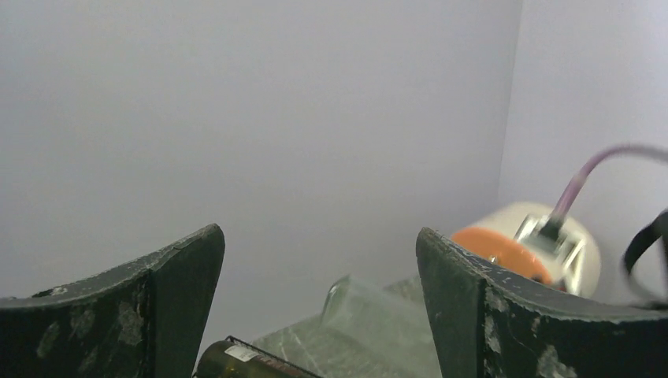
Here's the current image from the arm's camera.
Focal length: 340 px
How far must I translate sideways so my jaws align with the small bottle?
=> Left: 149 millimeters.
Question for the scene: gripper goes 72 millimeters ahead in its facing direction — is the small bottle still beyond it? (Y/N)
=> N.
